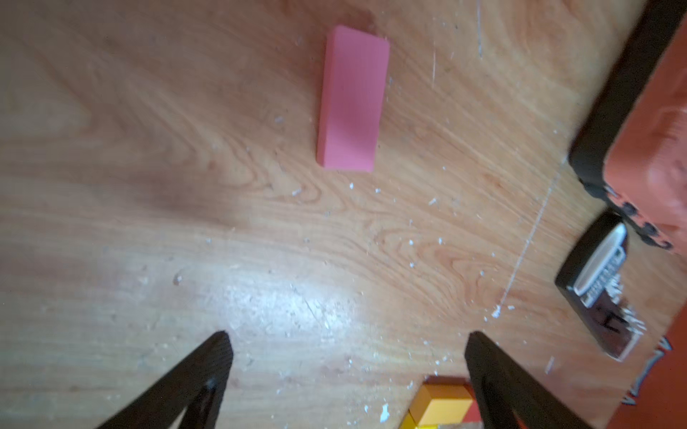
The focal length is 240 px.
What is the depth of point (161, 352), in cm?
13.1
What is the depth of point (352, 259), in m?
0.160
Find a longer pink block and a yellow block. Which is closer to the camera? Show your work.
Longer pink block: pixel (356, 61), depth: about 11.4 cm
Yellow block: pixel (440, 405), depth: about 22.1 cm
Compare the depths: 11.4 < 22.1
Closer to the camera: longer pink block
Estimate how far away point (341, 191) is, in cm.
14.5
